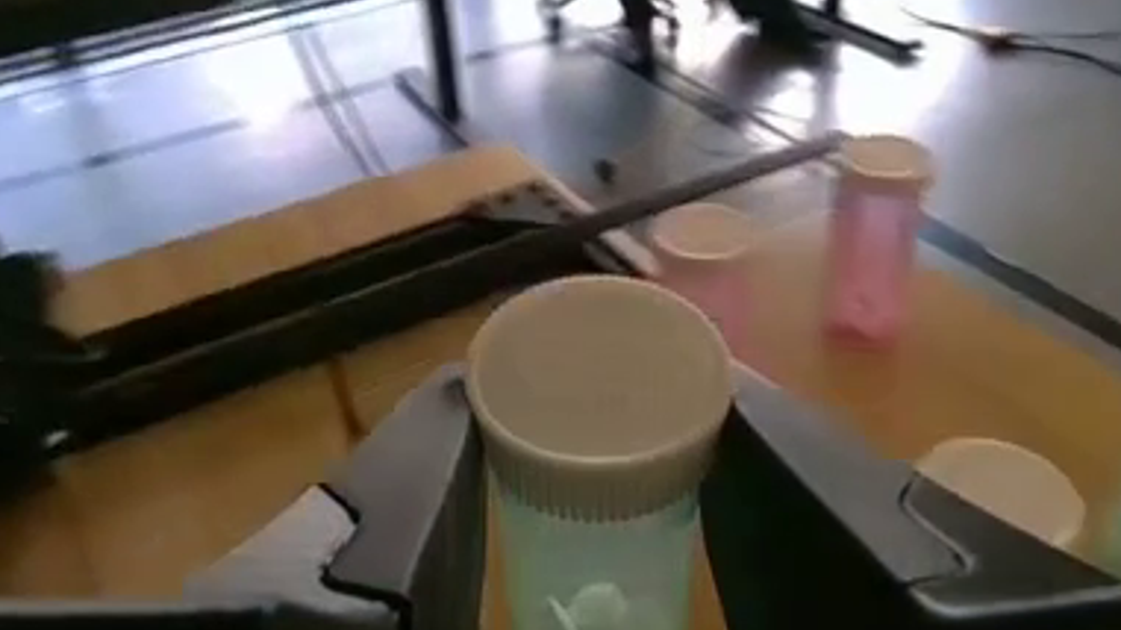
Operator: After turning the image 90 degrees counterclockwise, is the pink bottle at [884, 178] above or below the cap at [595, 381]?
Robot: above
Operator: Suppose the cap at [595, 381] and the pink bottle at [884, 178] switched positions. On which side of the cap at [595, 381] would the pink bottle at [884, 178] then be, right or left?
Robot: left
